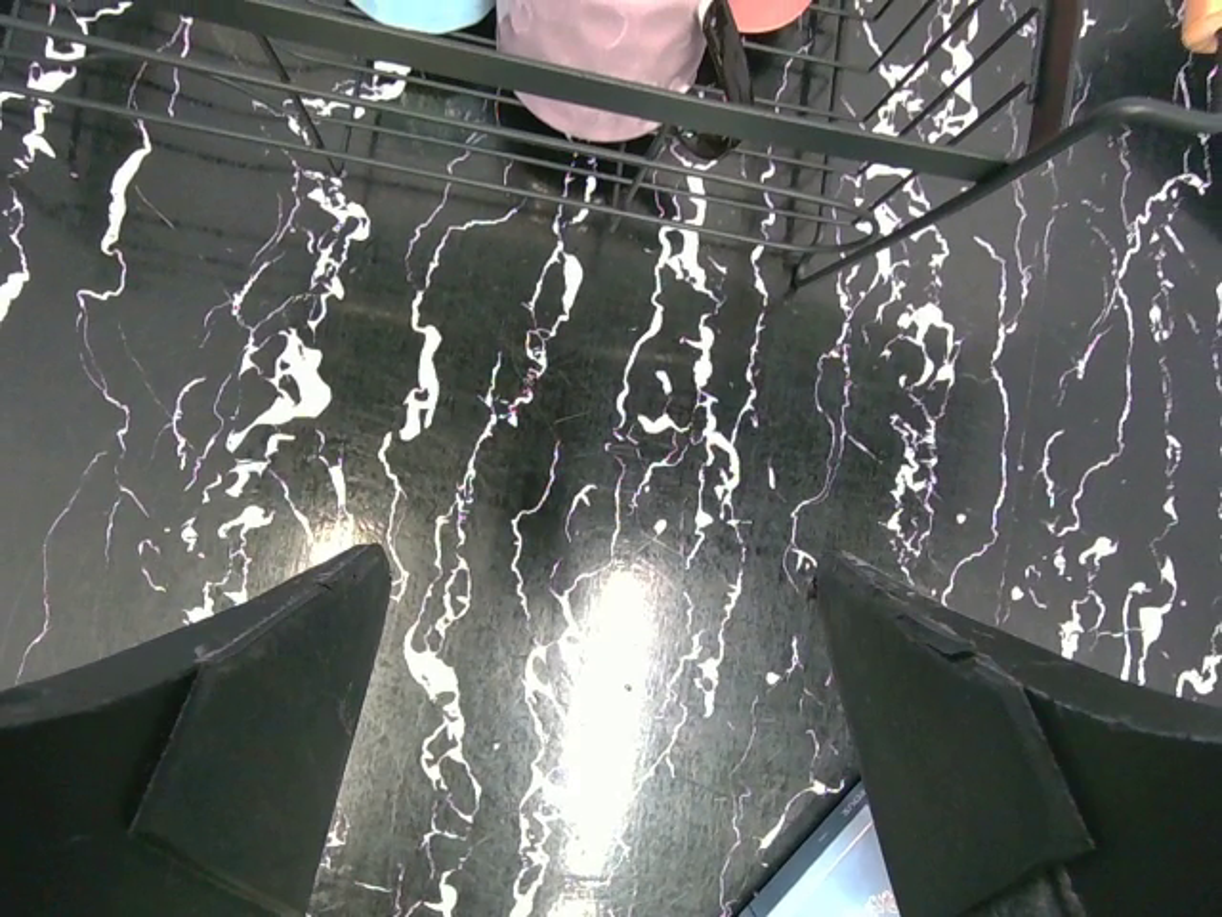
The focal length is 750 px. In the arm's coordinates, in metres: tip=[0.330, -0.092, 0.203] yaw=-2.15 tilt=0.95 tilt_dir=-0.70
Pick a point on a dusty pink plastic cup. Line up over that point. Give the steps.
Dusty pink plastic cup: at (602, 48)
Where the gripper would land: (537, 539)
Error right in the image ≈ 0.013 m
Error up in the image ≈ 0.179 m
Image right, in the arm's axes = (cos(yaw), sin(yaw)) = (cos(-2.15), sin(-2.15)) = (-0.547, -0.837)
Image up, in the arm's axes = (-sin(yaw), cos(yaw)) = (0.837, -0.547)
Move = error right · image right + error up · image up = 0.013 · (-0.547, -0.837) + 0.179 · (0.837, -0.547) = (0.143, -0.109) m
Target = tip + move = (0.330, -0.092) + (0.143, -0.109) = (0.473, -0.201) m
Distance to move = √(0.143² + (-0.109)²) = 0.180 m
Already lined up (within 0.02 m)? 0.180 ≥ 0.02, so no
